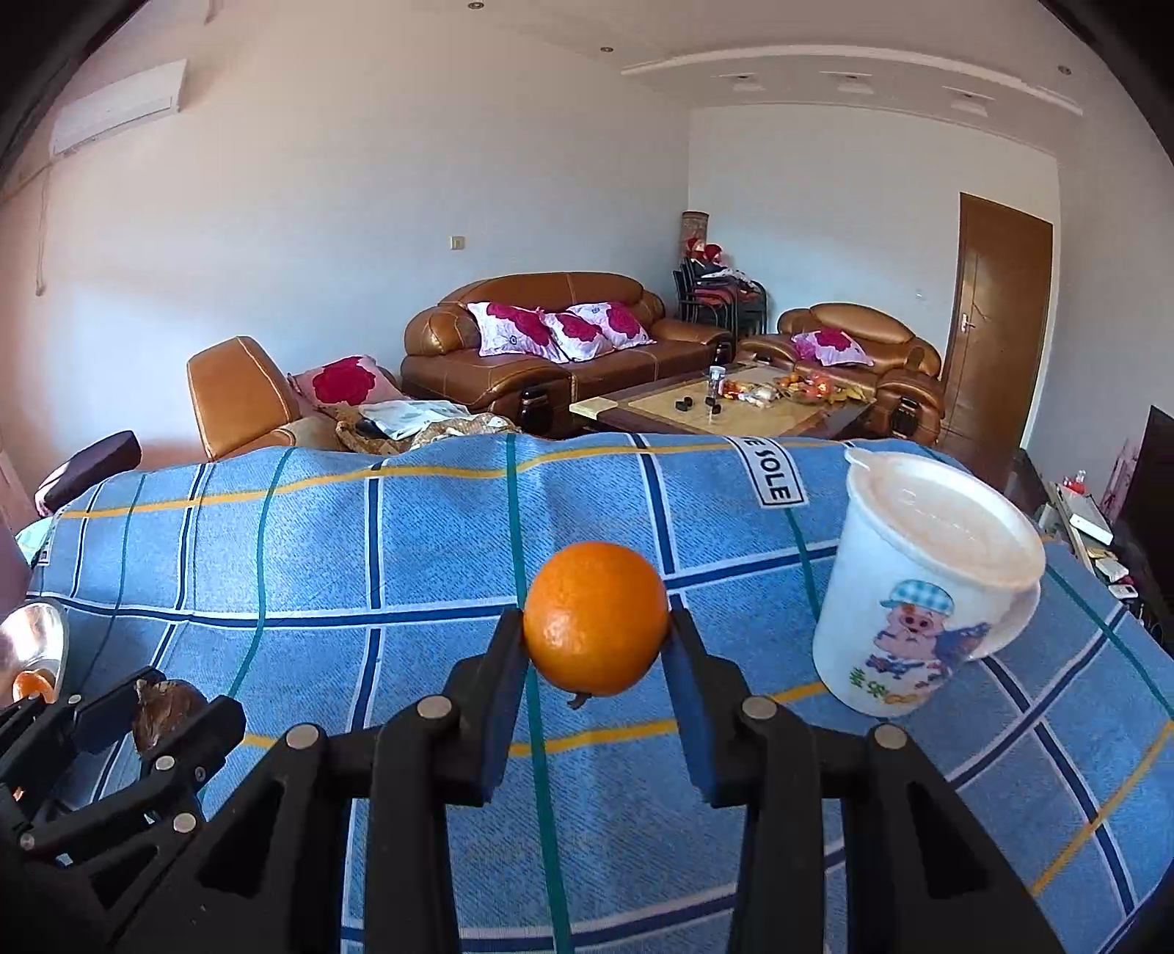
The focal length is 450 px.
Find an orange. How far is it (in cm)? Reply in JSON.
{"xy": [596, 604], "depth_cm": 10.2}
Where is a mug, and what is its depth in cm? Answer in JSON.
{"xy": [939, 564], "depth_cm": 11.6}
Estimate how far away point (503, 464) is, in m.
0.259
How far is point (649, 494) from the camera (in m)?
0.245
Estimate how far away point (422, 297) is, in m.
2.328
